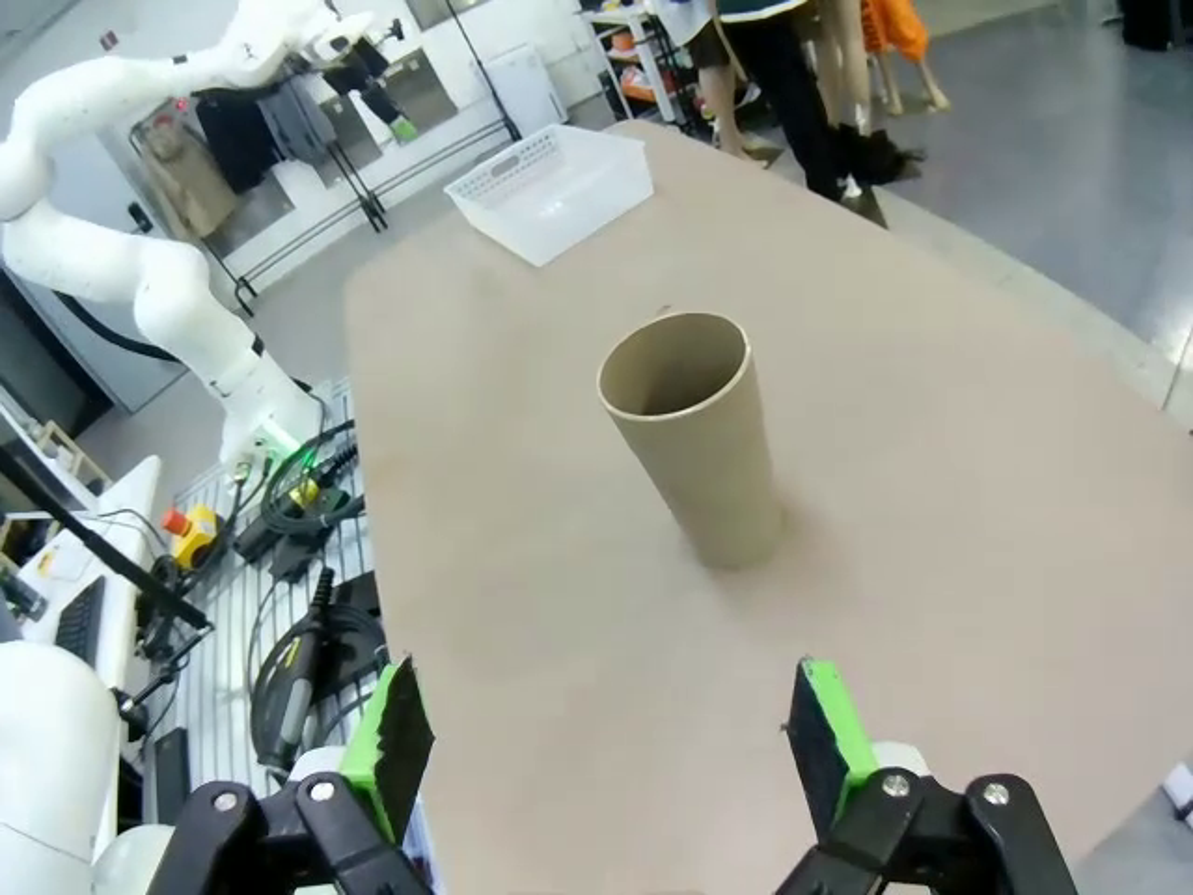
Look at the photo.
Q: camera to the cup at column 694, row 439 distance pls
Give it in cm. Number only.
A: 34.2
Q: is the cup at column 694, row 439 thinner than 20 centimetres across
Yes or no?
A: Yes
